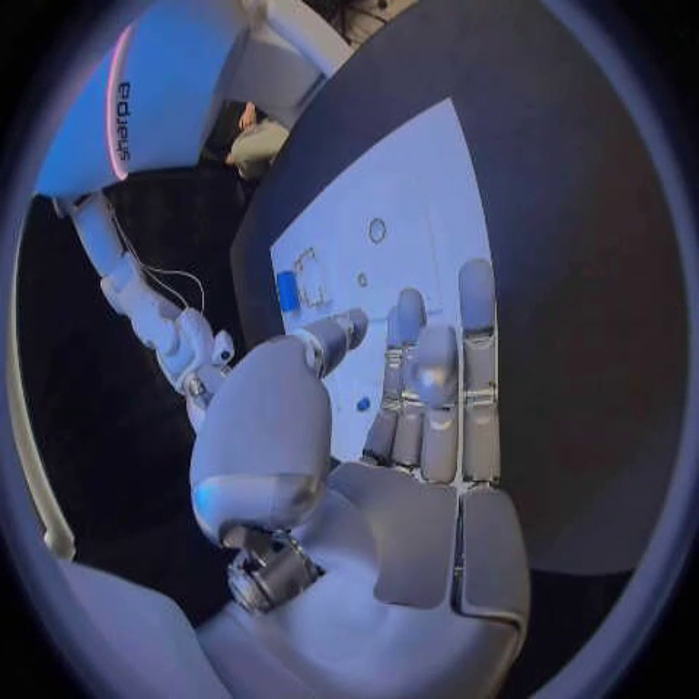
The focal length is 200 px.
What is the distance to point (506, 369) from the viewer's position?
0.491ft

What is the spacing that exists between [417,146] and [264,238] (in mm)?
380

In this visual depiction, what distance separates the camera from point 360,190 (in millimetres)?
208

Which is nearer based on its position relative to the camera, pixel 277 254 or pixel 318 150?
pixel 318 150

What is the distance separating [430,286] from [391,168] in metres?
0.113

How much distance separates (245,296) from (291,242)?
13.42 inches

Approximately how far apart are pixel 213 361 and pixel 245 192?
1.427 meters

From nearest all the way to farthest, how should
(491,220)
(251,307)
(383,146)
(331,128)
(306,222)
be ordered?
(491,220), (383,146), (331,128), (306,222), (251,307)

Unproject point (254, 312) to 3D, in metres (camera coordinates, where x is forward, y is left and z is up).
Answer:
(0.543, 0.288, 0.091)

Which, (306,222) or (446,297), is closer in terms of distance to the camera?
(446,297)

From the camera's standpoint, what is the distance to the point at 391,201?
0.185m

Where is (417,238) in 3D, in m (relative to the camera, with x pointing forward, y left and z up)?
(0.175, -0.064, 0.088)

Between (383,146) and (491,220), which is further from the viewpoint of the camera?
(383,146)

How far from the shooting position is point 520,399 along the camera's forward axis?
5.66 inches

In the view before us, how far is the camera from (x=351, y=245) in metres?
0.234

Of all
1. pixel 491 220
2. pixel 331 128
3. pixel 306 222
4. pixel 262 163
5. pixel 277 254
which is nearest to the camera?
pixel 491 220

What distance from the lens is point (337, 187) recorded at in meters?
0.233

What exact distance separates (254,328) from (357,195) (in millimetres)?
479

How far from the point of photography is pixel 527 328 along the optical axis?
0.130m

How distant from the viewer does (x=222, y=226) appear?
1060 millimetres

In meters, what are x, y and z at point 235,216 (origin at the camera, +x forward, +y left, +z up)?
(1.125, 0.810, 0.753)

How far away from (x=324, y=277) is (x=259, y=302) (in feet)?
1.006

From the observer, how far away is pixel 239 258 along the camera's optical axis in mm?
567
